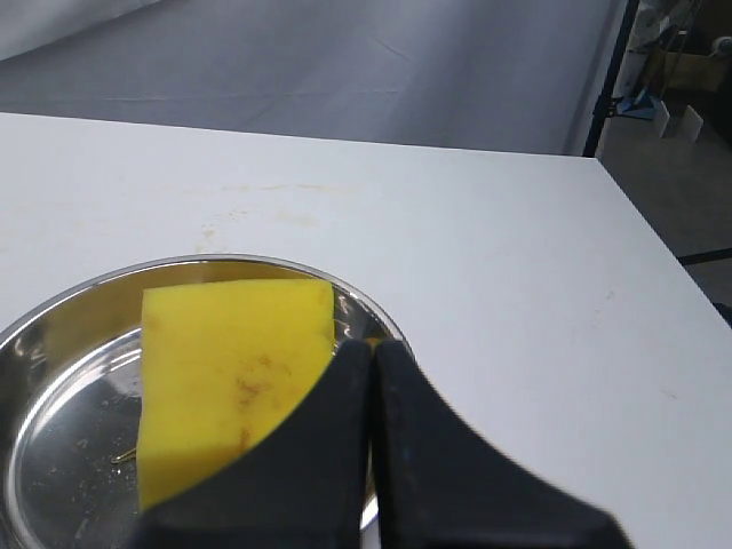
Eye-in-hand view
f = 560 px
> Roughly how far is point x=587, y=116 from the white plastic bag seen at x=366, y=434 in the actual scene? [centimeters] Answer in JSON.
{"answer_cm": null}
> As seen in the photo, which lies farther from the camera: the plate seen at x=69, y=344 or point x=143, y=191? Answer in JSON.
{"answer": "point x=143, y=191"}
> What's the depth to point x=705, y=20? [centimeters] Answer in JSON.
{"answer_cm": 330.8}
